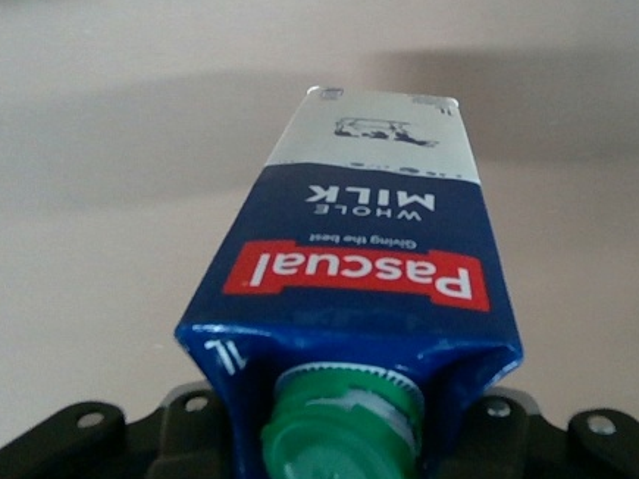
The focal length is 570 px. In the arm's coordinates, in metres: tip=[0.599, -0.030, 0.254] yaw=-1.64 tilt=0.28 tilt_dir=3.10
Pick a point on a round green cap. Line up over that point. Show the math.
Round green cap: pixel (343, 450)
Where the gripper would land: (375, 117)
Gap right in the picture ≈ 0.001 m
Gap up in the picture ≈ 0.029 m, ignoring height (the point only appears below the landing spot because of the viewpoint)
Picture right, in the arm's axes = (cos(yaw), sin(yaw)) = (cos(-1.64), sin(-1.64)) = (-0.069, -0.998)
Picture up, in the arm's axes = (-sin(yaw), cos(yaw)) = (0.998, -0.069)
Move = gap right × picture right + gap up × picture up = 0.001 × (-0.069, -0.998) + 0.029 × (0.998, -0.069) = (0.029, -0.003) m
Target = tip + move = (0.599, -0.030) + (0.029, -0.003) = (0.628, -0.033) m
Length of the move = √(0.029² + (-0.003)²) = 0.029 m
Lined up before the move (within 0.02 m)? 0.029 ≥ 0.02, so no
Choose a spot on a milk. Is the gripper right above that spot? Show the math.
Milk: pixel (360, 274)
Where the gripper would land: (375, 117)
Gap right in the picture ≈ 0.004 m
Gap up in the picture ≈ 0.049 m, ignoring height (the point only appears below the landing spot because of the viewpoint)
Picture right, in the arm's axes = (cos(yaw), sin(yaw)) = (cos(-1.64), sin(-1.64)) = (-0.069, -0.998)
Picture up, in the arm's axes = (-sin(yaw), cos(yaw)) = (0.998, -0.069)
Move = gap right × picture right + gap up × picture up = 0.004 × (-0.069, -0.998) + 0.049 × (0.998, -0.069) = (0.049, -0.007) m
Target = tip + move = (0.599, -0.030) + (0.049, -0.007) = (0.648, -0.037) m
Length of the move = √(0.049² + (-0.007)²) = 0.049 m
Lined up (within 0.02 m)? 0.049 ≥ 0.02, so no
